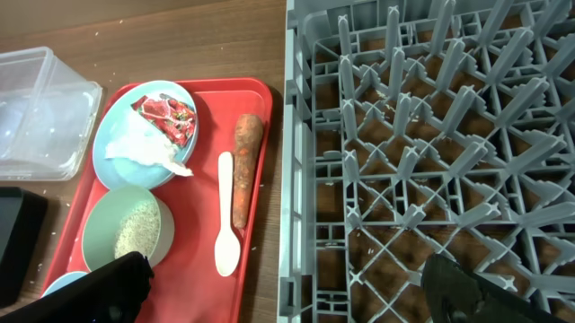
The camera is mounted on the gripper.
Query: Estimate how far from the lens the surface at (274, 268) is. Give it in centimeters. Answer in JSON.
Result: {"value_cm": 33.7}
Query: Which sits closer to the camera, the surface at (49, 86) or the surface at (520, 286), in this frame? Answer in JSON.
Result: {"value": "surface at (520, 286)"}
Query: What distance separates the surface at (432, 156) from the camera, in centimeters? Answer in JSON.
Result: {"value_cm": 31.4}
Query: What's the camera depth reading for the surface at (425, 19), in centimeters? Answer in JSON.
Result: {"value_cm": 36.9}
